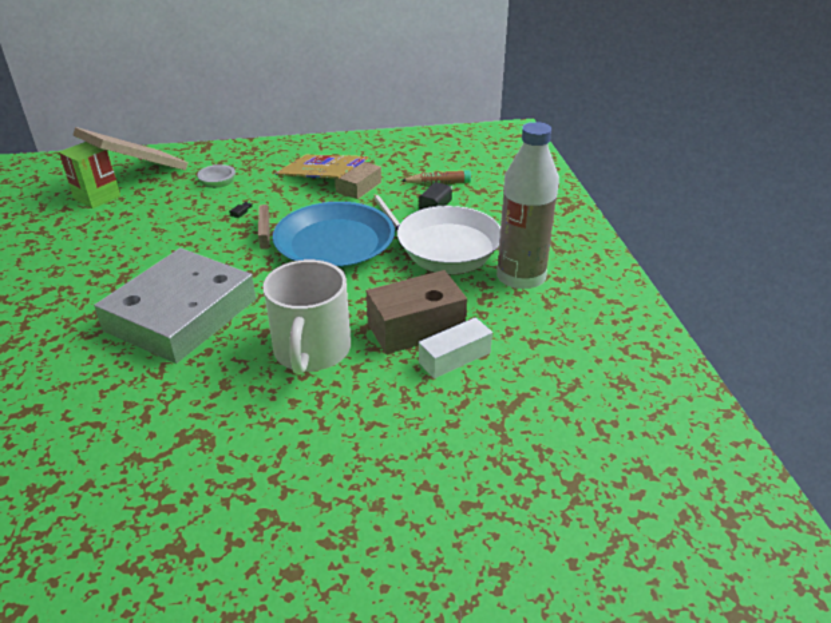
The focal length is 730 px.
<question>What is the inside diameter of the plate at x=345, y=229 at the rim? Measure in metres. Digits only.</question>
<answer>0.140</answer>
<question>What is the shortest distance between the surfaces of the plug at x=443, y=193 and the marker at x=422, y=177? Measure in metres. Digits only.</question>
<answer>0.020</answer>
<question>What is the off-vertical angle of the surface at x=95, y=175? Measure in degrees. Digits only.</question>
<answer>0</answer>
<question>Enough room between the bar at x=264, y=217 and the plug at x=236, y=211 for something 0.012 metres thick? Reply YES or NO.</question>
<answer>YES</answer>
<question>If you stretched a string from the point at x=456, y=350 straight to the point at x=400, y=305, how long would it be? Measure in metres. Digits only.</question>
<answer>0.075</answer>
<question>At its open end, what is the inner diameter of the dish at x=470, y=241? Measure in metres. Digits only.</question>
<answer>0.125</answer>
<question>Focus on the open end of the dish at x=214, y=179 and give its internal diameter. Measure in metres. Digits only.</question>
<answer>0.042</answer>
